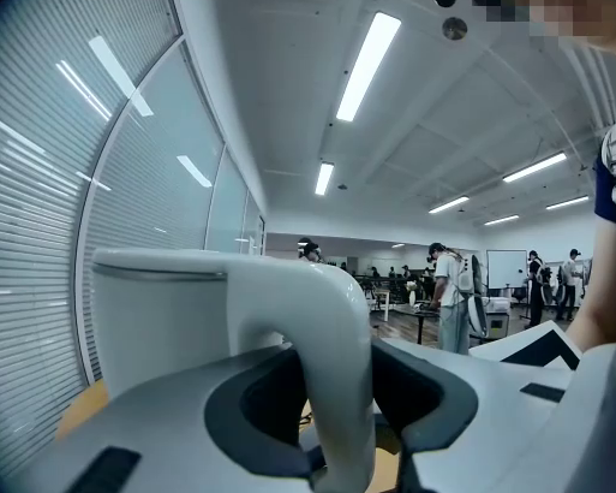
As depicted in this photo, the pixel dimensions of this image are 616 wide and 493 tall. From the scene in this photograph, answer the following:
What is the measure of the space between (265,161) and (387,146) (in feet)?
8.10

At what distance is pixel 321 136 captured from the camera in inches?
115.61

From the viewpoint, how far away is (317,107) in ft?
7.71

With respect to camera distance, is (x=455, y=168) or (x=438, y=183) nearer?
(x=455, y=168)

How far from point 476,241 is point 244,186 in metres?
7.16

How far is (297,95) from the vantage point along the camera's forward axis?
7.102 feet

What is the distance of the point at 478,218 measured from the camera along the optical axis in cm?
452.1

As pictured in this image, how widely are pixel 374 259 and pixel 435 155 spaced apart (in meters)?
3.07

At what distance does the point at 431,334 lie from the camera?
8.590 feet

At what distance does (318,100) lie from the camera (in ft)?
7.28

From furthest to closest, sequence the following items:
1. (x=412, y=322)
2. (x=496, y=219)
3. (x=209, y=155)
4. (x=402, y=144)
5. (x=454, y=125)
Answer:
(x=496, y=219) > (x=412, y=322) > (x=402, y=144) > (x=454, y=125) > (x=209, y=155)

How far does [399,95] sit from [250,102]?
2030 millimetres

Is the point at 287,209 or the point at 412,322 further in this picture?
the point at 287,209

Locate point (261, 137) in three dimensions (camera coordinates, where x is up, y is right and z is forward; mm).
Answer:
(1930, -873, 2986)

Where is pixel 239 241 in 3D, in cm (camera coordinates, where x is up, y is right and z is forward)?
(7.7, -94.1, 246.4)

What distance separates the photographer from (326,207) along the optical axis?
15.386ft

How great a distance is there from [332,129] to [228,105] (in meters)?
1.96

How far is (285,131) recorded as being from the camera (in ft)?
9.50

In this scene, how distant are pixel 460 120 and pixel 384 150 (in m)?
1.48

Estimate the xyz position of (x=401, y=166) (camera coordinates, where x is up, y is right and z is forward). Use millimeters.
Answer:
(1812, 2029, 3513)

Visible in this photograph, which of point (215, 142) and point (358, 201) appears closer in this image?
point (215, 142)

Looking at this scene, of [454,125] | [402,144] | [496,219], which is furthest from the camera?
[496,219]

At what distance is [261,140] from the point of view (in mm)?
3077
